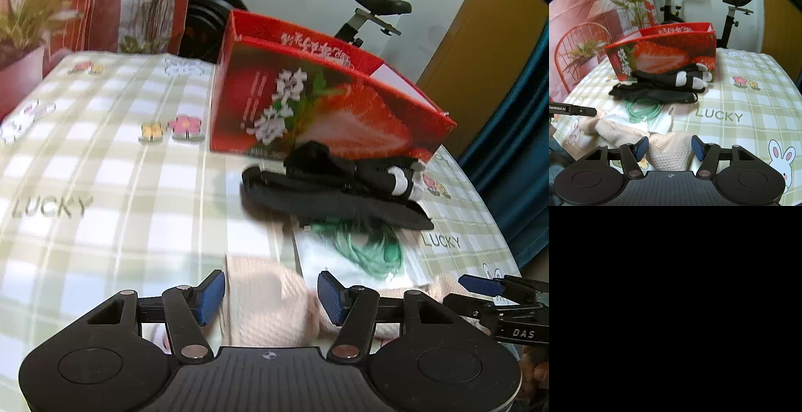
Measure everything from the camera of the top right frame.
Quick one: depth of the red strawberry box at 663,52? 25cm.
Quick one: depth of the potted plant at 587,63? 55cm.
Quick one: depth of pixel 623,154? 8cm.
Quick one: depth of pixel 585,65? 54cm.
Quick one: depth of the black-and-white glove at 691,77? 25cm.
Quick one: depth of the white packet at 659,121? 22cm.
